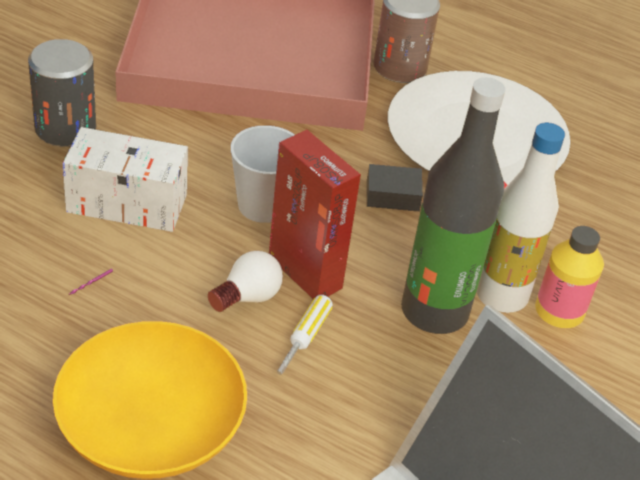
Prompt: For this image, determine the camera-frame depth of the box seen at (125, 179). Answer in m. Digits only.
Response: 1.29

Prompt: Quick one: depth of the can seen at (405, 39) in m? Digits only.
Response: 1.53

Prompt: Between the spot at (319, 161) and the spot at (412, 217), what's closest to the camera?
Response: spot at (319, 161)

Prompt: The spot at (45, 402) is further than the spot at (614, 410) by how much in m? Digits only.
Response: 0.17

